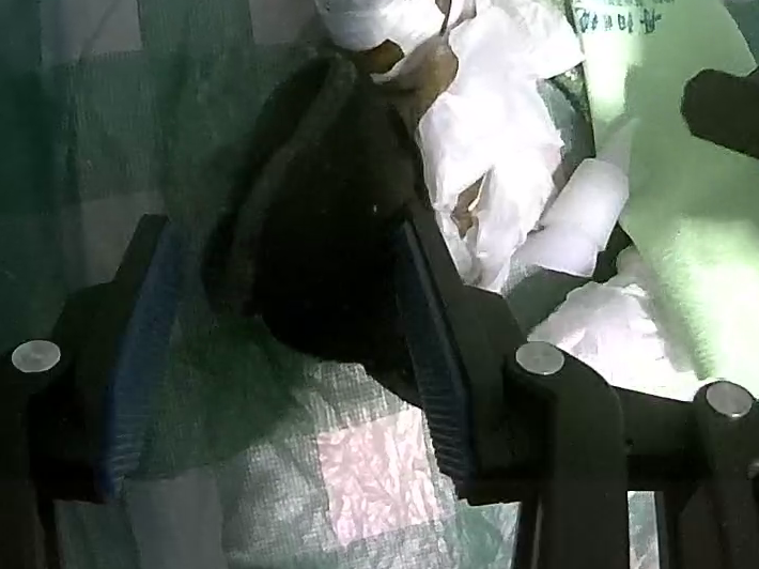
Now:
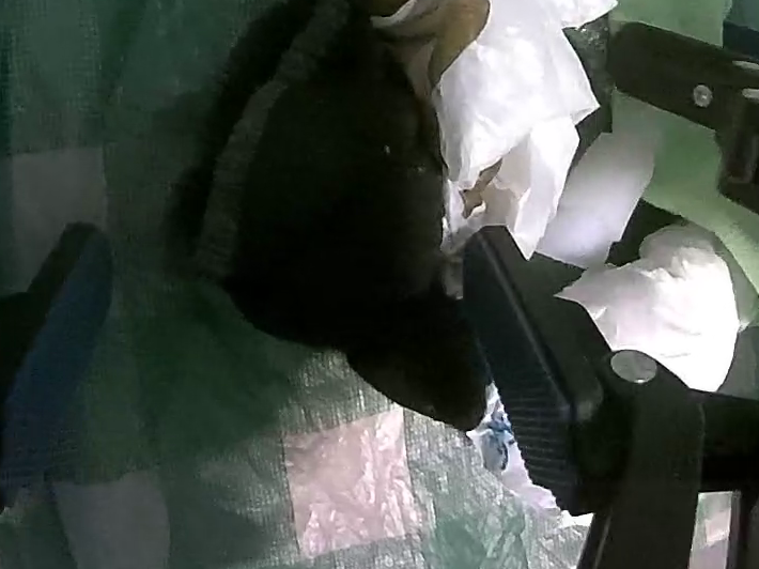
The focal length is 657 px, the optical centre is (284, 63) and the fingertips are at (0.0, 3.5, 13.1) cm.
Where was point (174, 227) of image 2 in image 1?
[209, 271]
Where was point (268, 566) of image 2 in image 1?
[309, 552]
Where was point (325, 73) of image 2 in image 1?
[338, 125]
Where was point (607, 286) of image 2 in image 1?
[590, 304]
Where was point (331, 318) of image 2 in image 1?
[340, 334]
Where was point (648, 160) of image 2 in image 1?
[623, 188]
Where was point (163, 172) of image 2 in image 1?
[205, 217]
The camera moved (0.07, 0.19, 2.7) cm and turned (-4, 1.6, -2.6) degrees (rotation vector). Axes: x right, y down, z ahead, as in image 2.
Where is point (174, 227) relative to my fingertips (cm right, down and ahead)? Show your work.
In image 1: (209, 271)
Lens distortion: too large to triangulate
Depth ≈ 13.0 cm
Right of the camera ≈ -2.2 cm
Down from the camera ≈ 3.4 cm
From the fingertips = (right, down, depth) - fingertips = (-2.2, 3.4, 13.0) - (0.0, 3.5, 13.1) = (-2.2, -0.1, -0.1) cm
Is that point where the fingertips would close? maybe
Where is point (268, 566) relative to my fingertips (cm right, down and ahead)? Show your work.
In image 1: (309, 552)
Lens distortion: large, but it mostly cancels out here
Corrected for the turn = (309, 552) rotated by (4, -1.6, 2.6) degrees = (270, 484)
Shift in y = 484 - 566 = -82 px
Pixels from centre = 484 - 63 = 421 px
Depth = (focal length · move down - pixels from centre · move ahead) / shift = (657 · 0.19 - 421 · 2.7) / (-82) = (124.83 - 1136.7) / (-82) = -1011.87 / (-82) = 12.3 cm
Right of the camera ≈ -0.4 cm
Down from the camera ≈ 12.0 cm
From the fingertips = (right, down, depth) - fingertips = (-0.4, 12.0, 12.3) - (0.0, 3.5, 13.1) = (-0.4, 8.5, -0.8) cm
Is that point where the fingertips would close? no
